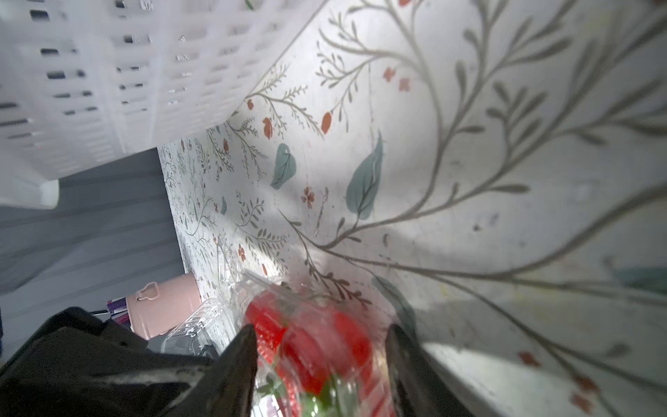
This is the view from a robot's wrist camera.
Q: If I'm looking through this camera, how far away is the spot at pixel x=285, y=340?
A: Approximately 96 mm
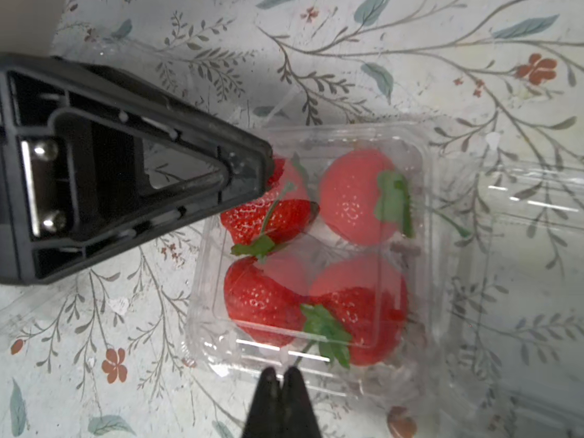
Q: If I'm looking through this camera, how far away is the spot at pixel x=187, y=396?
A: Approximately 190 mm
